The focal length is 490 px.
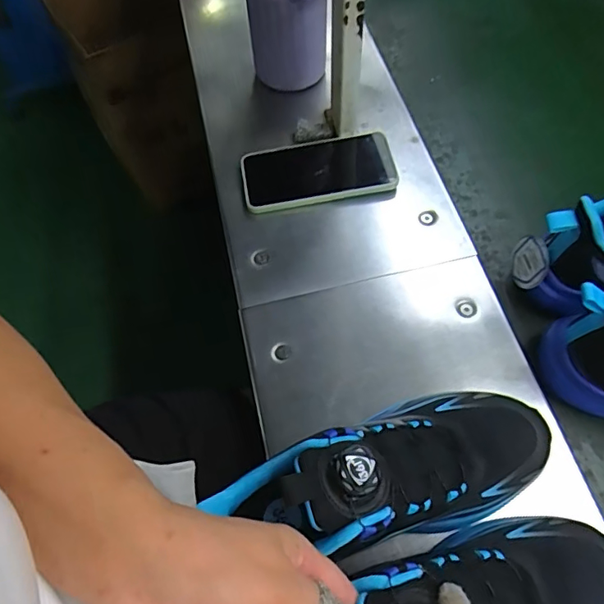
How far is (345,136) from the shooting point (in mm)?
551

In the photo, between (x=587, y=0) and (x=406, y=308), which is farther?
(x=587, y=0)

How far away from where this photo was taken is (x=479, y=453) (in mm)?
331

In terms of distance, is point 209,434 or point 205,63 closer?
point 209,434

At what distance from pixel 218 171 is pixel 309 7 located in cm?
19.8

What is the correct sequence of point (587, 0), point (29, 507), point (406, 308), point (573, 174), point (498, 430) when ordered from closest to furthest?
point (29, 507), point (498, 430), point (406, 308), point (573, 174), point (587, 0)

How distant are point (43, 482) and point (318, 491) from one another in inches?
5.43

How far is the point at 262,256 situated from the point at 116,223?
107.6 centimetres

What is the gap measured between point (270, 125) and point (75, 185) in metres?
1.04

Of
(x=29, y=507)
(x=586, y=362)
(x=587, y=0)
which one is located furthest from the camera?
(x=587, y=0)

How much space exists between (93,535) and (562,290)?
40.8 centimetres

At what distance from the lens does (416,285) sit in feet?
1.56

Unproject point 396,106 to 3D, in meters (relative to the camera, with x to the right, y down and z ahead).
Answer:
(0.115, -0.236, 0.596)

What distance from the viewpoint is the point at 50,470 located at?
0.22 metres

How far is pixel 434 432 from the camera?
0.33 m

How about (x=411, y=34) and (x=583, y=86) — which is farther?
(x=411, y=34)

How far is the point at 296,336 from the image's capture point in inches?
17.90

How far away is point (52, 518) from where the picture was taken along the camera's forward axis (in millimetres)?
217

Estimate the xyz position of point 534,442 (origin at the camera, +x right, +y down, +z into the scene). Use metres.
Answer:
(0.162, 0.098, 0.343)

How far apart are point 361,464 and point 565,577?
5.96 inches

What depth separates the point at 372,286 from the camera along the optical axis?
18.74 inches

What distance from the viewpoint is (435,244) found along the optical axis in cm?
49.6

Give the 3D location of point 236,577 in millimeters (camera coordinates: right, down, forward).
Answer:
(-27, 114, 205)
